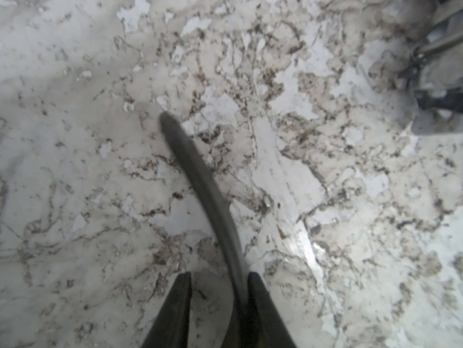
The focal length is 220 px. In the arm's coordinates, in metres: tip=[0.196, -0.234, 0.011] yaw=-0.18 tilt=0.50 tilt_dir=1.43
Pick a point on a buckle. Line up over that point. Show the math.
Buckle: at (459, 62)
Spot straight below the gripper: (212, 278)
Offset right in the picture ≈ 0.081 m
Offset up in the picture ≈ 0.078 m
Picture right, in the arm's axes = (cos(yaw), sin(yaw)) = (cos(-0.18), sin(-0.18)) = (0.984, -0.179)
Picture up, in the arm's axes = (-sin(yaw), cos(yaw)) = (0.179, 0.984)
Move = offset right × picture right + offset up × picture up = 0.081 × (0.984, -0.179) + 0.078 × (0.179, 0.984) = (0.094, 0.062) m
New position = tip + move = (0.196, -0.234) + (0.094, 0.062) = (0.290, -0.172) m
Distance to move = √(0.094² + 0.062²) = 0.113 m
Lined up before the move (within 0.02 m)? 0.113 ≥ 0.02, so no
